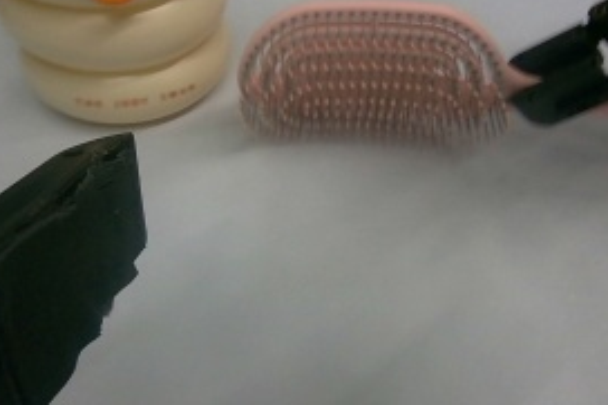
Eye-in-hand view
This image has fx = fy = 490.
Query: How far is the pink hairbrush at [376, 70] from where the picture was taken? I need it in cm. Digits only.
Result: 21.9
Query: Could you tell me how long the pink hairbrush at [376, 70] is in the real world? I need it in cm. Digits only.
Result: 12.9
